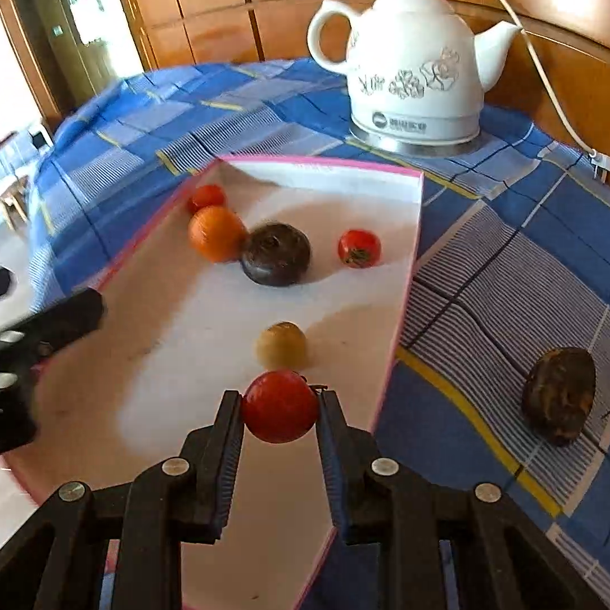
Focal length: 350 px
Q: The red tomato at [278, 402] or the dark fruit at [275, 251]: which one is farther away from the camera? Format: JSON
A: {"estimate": "dark fruit"}
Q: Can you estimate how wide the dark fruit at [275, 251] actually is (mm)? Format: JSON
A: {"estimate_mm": 43}
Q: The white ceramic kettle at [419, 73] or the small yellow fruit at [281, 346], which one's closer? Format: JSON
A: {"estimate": "small yellow fruit"}
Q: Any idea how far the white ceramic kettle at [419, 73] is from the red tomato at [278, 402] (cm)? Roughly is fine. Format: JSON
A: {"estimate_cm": 30}
